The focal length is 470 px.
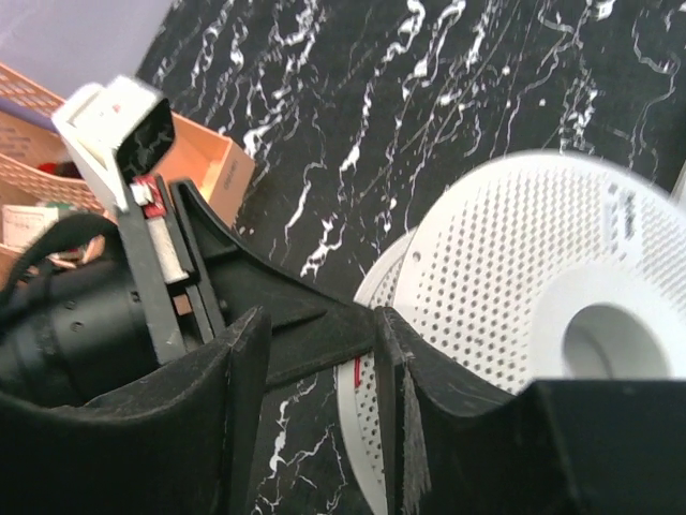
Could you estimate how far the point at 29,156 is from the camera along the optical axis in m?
0.579

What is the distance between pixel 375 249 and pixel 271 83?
253 millimetres

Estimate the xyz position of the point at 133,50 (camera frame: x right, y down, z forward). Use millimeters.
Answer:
(-296, -292, 656)

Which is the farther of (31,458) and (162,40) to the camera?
(162,40)

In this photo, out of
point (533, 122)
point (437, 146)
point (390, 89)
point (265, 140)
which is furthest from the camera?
point (265, 140)

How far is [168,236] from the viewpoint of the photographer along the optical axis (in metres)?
0.190

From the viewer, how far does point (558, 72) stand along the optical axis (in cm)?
38.4

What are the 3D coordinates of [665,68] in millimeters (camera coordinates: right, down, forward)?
(244, -143, 349)

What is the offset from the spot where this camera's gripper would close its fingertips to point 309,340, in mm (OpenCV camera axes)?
(-7, 17, 53)

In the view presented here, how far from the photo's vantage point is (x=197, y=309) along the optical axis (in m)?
0.183

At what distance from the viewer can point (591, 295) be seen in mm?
176

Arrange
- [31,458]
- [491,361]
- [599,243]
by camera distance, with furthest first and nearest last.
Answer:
[599,243]
[491,361]
[31,458]

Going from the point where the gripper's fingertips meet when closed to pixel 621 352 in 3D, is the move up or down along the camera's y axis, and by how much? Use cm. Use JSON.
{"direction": "down", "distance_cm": 1.9}

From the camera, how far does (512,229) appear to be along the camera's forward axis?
0.596 feet

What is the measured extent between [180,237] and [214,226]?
20 millimetres

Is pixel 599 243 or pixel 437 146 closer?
pixel 599 243

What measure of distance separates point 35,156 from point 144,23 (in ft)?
0.812

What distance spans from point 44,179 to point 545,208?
502mm

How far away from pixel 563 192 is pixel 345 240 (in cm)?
23.2

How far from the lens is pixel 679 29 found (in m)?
0.357

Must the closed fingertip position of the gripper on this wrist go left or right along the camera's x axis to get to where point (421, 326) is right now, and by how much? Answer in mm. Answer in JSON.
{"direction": "right", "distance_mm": 35}

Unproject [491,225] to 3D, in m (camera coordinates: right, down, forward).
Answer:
(0.058, -0.012, 0.180)

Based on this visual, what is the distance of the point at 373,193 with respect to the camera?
16.25 inches

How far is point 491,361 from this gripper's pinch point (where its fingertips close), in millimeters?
64

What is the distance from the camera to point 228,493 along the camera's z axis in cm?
9.7

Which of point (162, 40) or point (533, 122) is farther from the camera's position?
point (162, 40)

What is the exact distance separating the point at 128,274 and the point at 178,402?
13.0cm
